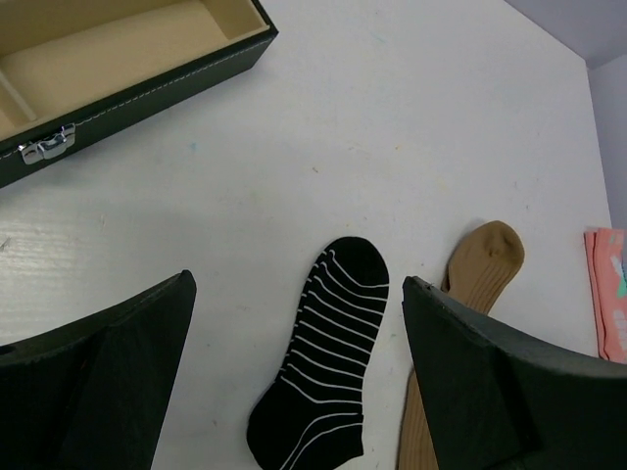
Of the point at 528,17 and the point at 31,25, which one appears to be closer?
the point at 31,25

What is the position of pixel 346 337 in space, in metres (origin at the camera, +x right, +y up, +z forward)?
(0.028, -0.082, 0.314)

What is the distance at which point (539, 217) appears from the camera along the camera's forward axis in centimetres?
52.1

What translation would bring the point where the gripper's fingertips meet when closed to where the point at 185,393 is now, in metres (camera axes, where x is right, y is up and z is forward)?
(-0.076, -0.083, 0.096)

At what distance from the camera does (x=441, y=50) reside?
459 millimetres

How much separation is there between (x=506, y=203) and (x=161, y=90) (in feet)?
1.392

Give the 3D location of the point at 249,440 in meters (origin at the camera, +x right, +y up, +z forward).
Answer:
(-0.043, -0.138, 0.259)

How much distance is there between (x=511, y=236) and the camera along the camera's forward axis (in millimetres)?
418

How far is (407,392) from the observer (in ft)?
1.131

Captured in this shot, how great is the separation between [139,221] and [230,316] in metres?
0.088

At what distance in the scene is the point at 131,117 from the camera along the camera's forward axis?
0.785ft

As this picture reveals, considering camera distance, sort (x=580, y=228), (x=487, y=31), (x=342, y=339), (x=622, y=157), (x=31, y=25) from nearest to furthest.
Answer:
(x=31, y=25)
(x=342, y=339)
(x=487, y=31)
(x=580, y=228)
(x=622, y=157)

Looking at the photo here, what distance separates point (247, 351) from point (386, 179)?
0.207 metres

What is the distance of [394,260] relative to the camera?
362mm

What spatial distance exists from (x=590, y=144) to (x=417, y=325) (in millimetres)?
715

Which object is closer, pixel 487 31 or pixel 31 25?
pixel 31 25

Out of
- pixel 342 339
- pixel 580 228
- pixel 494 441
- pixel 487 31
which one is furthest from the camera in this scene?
pixel 580 228

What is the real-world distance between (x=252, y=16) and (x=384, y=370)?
300 mm

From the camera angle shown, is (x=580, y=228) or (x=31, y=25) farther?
(x=580, y=228)

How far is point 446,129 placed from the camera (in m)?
0.438

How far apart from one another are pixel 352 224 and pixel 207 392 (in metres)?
0.178

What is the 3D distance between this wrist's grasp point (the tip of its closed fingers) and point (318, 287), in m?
0.157

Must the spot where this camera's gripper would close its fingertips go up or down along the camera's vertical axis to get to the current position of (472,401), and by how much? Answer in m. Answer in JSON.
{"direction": "down", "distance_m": 0.019}

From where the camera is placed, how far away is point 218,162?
0.283 meters

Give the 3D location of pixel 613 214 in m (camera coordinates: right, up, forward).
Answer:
(0.539, 0.040, 0.677)

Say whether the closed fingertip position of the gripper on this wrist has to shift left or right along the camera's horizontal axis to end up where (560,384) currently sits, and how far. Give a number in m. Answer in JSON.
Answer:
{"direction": "right", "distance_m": 0.042}

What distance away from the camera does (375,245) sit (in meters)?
0.352
